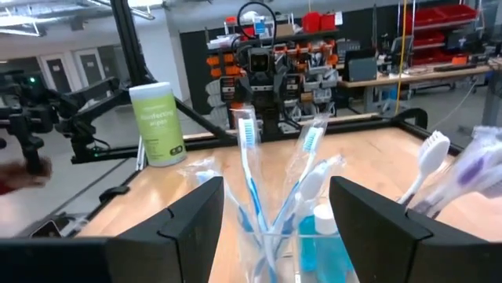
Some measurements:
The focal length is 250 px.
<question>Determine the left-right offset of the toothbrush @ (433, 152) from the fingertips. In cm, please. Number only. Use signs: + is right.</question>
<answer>12.1</answer>
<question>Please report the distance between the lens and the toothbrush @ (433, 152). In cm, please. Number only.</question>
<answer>18.1</answer>
